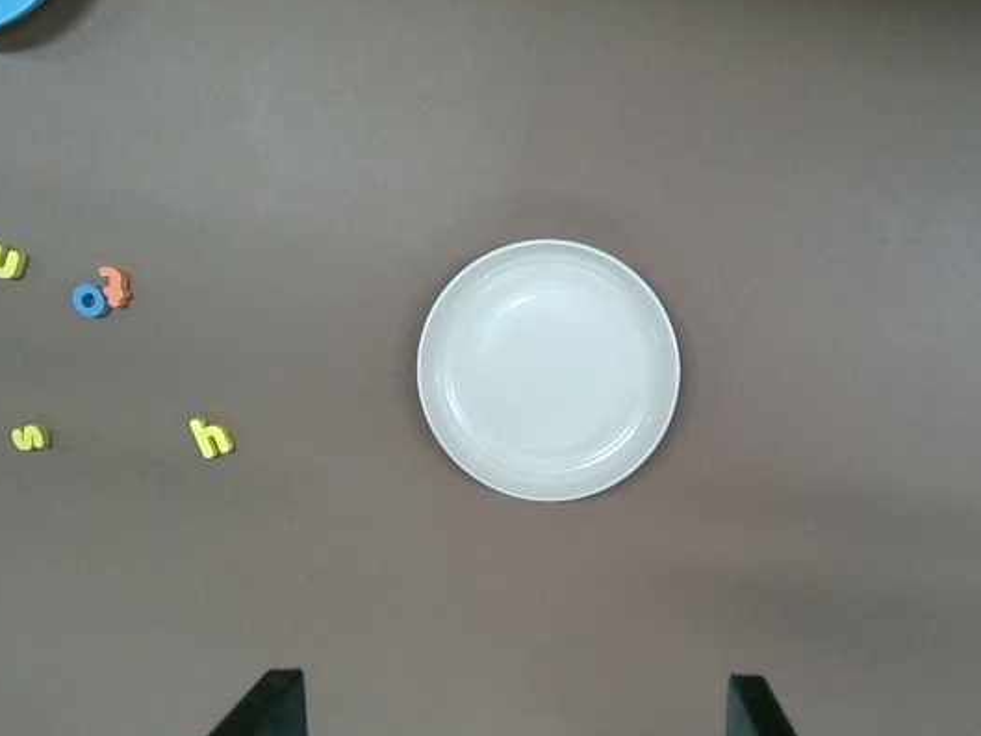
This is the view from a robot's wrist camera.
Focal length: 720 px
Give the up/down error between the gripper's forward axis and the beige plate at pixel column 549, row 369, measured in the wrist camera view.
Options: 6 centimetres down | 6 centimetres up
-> 6 centimetres up
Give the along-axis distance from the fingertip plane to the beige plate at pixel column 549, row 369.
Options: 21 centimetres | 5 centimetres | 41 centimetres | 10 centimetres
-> 41 centimetres
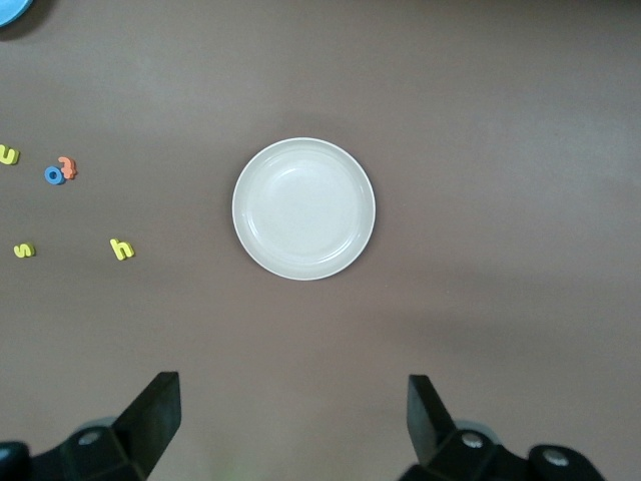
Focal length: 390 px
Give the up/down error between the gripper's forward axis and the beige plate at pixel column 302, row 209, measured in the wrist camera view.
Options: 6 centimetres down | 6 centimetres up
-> 6 centimetres up
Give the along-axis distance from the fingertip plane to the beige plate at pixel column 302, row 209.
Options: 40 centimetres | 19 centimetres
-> 40 centimetres
